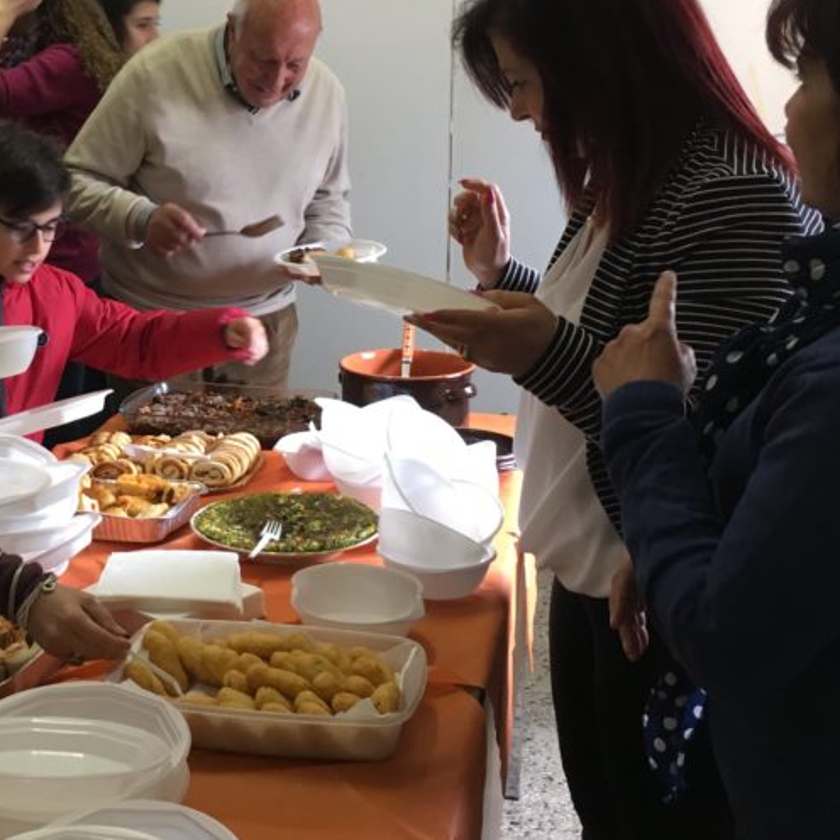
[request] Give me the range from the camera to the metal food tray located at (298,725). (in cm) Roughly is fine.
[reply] 158 cm.
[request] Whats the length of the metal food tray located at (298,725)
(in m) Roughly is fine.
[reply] 0.30 m.
